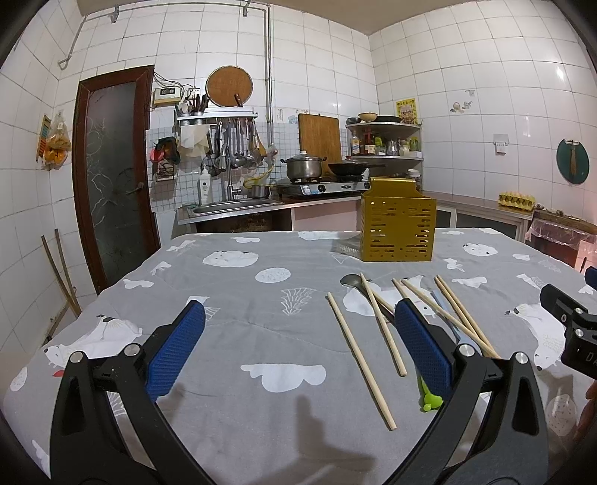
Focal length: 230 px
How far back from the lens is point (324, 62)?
1765 millimeters.

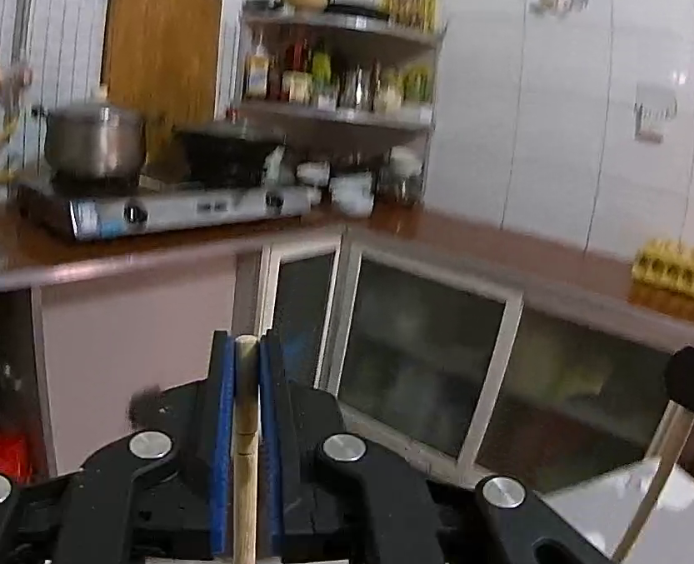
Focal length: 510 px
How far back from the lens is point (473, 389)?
1364 millimeters.

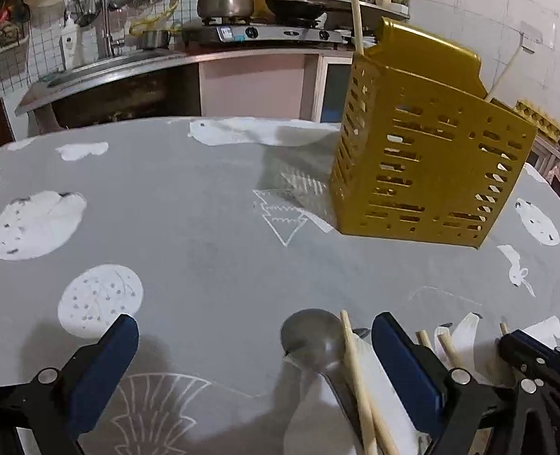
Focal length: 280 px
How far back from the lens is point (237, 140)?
302 millimeters.

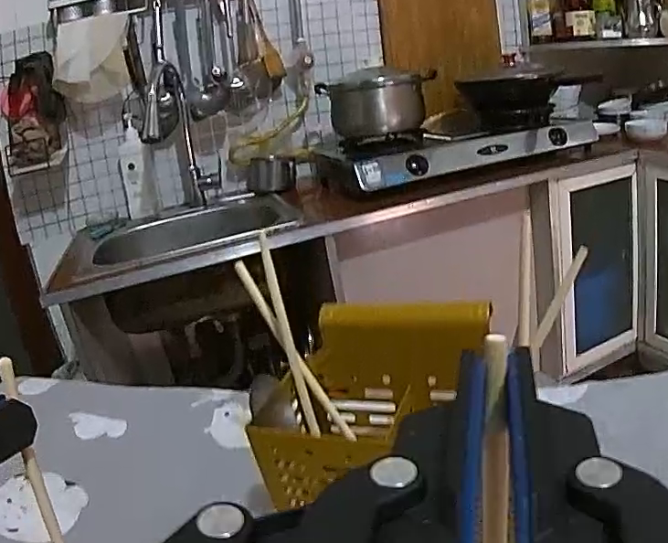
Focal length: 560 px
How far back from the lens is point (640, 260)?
1467 millimeters.

